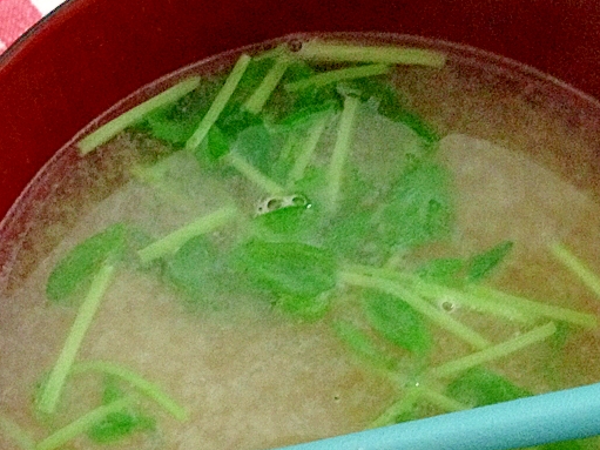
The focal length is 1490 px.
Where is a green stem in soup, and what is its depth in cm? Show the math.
Position in the image: (73, 342)
Edge pixels: (41, 414), (108, 264)
Apparent size = √((108 − 41)² + (414 − 264)²) = 164 px
Physical size ≈ 2.1 cm
Depth = focal length × physical size ÷ apparent size = 1490 × 2.1 ÷ 164 = 19.1 cm
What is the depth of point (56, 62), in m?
0.186
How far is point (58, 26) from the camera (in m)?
0.180
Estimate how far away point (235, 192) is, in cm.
20.2
